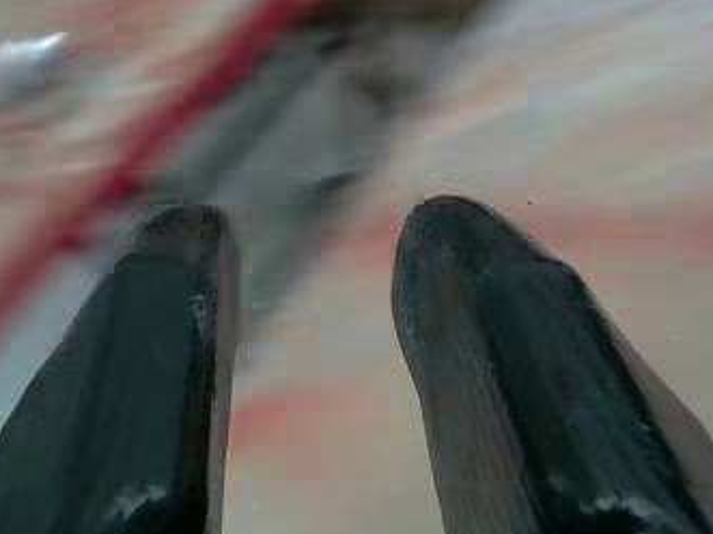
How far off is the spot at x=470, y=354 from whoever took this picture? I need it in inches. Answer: 2.9
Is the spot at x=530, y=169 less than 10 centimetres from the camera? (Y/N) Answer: N
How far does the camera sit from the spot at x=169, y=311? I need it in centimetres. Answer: 7.0
